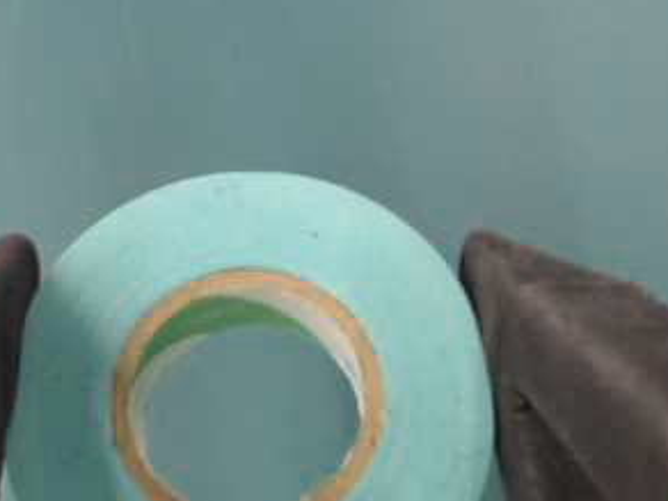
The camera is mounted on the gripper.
[request] Say the depth of the point at (634, 307). Measure in mm. Leave out the unit.
[reply] 127
[request] In terms of distance to the camera, which is greater: the tape at (250, 417) or the point at (348, 216)?
[reply] tape at (250, 417)
[request] Along the viewing direction, how far away is the point at (175, 314)? Measure in mm. Leave out the unit.
[reply] 161
[request] From the camera, how far is the point at (511, 223)? Measure in mm. Leave out the unit.
[reply] 226
[request] Compute the depth of the point at (561, 149) in camera coordinates. Measure in mm. Leave out the unit.
[reply] 230
[request] Where along the depth axis is the point at (44, 5), counting from the camera? Measure in mm. Leave out the unit.
[reply] 245
